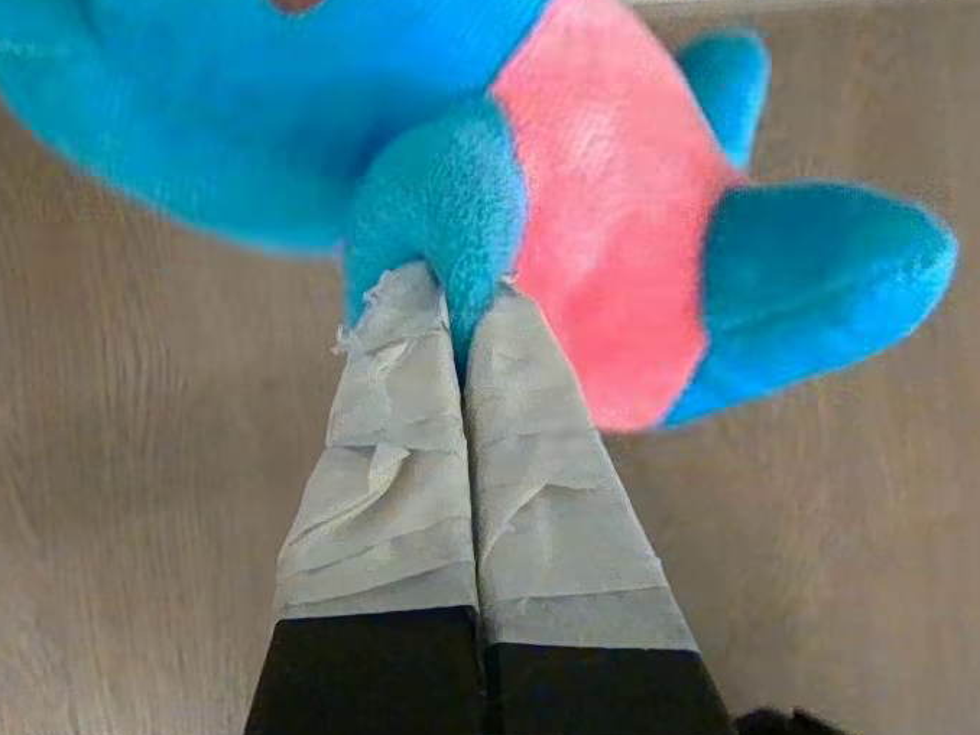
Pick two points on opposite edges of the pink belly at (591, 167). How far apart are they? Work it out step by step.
Actual span ≈ 5.9 cm
Edges: (523, 47), (700, 358)
Apparent span = sqrt((700 - 523)^2 + (358 - 47)^2) = 358 px
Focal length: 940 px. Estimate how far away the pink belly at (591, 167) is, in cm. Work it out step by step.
Distance from the camera = focal length * actual span / apparent span = 940 * 5.9 / 358 = 15.5 cm
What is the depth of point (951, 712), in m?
1.003
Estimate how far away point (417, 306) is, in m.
0.126
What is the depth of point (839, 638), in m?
0.952
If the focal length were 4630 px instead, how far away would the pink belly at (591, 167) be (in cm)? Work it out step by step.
Distance from the camera = focal length * actual span / apparent span = 4630 * 5.9 / 358 = 76.3 cm
